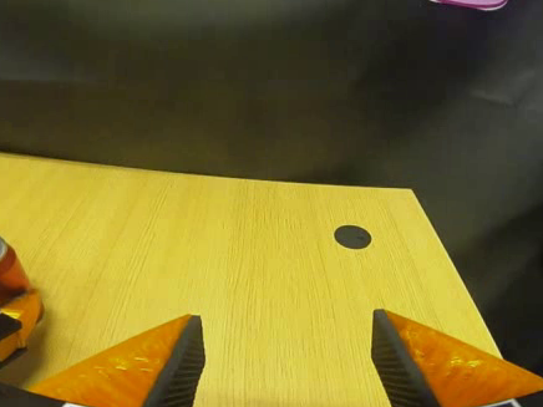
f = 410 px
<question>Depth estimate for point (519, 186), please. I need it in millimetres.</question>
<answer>677 mm</answer>
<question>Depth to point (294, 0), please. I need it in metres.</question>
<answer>0.444 m</answer>
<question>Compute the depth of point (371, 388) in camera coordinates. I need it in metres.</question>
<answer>0.370 m</answer>
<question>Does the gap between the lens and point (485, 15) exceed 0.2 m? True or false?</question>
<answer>true</answer>
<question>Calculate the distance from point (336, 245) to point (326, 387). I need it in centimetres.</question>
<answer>24.6 cm</answer>
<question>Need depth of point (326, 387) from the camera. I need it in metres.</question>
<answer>0.369 m</answer>
